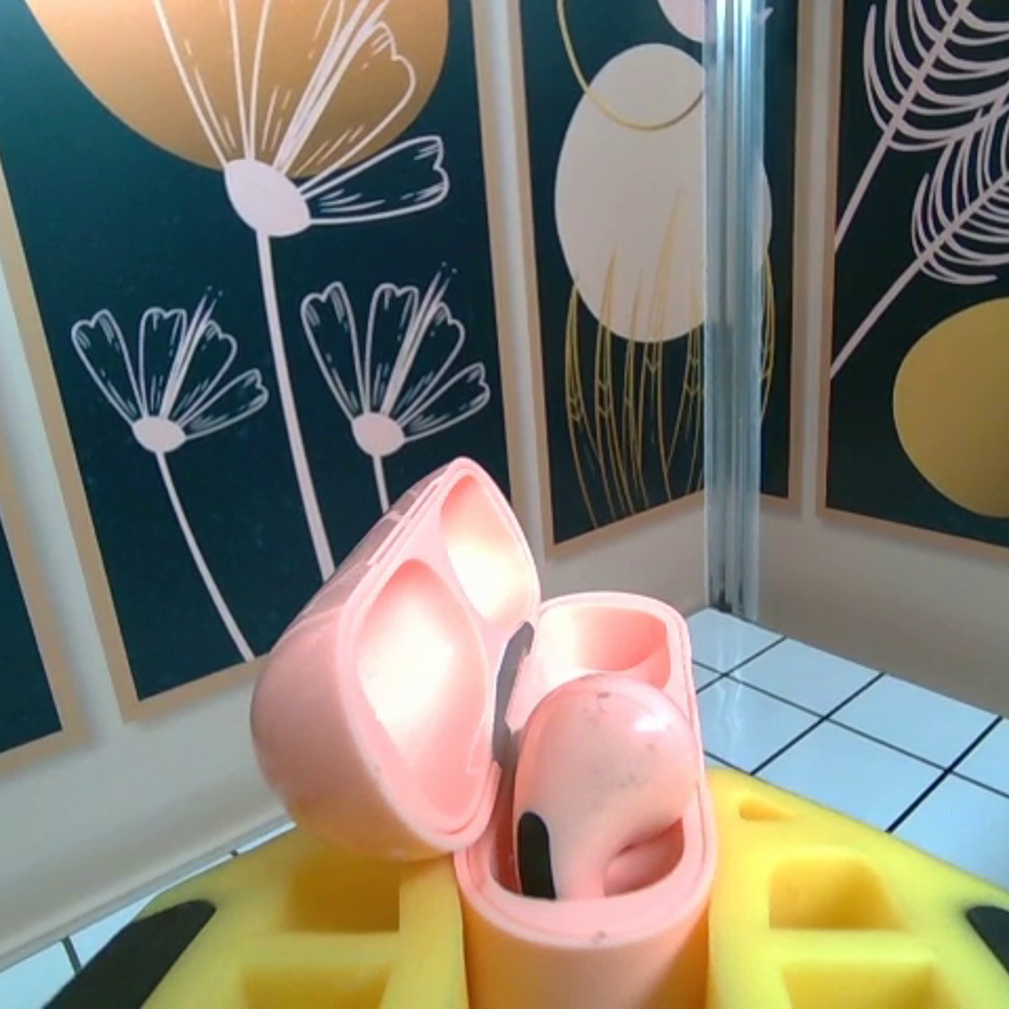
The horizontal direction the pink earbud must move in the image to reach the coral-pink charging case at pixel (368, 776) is left.
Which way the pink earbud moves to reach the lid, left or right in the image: left.
